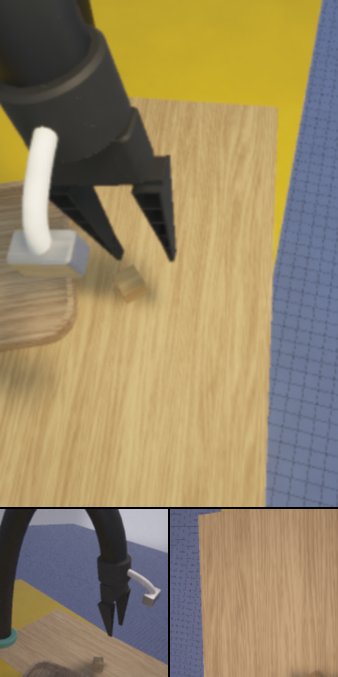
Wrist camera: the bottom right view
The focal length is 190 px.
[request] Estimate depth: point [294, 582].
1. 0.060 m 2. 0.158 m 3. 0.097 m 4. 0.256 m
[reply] 4. 0.256 m
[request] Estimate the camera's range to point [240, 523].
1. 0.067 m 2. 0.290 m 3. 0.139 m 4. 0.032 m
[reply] 2. 0.290 m
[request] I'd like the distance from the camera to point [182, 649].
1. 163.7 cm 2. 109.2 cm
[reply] 2. 109.2 cm
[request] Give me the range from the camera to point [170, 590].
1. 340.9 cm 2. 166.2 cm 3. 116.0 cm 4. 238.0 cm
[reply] 3. 116.0 cm
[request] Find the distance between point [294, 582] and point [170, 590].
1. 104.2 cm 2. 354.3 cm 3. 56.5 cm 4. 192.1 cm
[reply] 1. 104.2 cm
